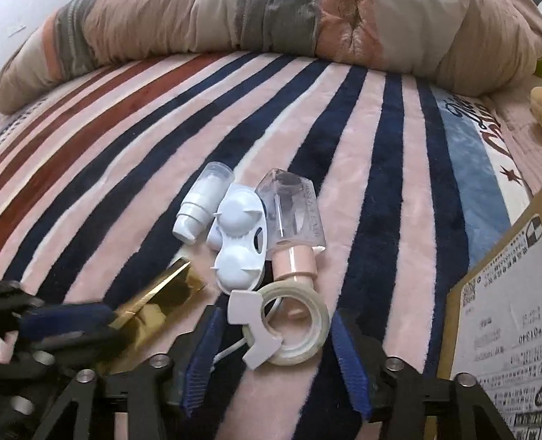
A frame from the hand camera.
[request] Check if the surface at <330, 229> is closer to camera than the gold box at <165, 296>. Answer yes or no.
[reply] No
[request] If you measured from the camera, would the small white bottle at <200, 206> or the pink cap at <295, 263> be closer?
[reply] The pink cap
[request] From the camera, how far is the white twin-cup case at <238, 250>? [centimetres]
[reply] Approx. 14.1 cm
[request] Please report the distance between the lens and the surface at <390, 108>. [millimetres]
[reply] Approx. 308 mm
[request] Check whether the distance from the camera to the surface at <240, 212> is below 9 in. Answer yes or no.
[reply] Yes
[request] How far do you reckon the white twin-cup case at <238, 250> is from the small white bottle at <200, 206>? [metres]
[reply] Approx. 0.045 m
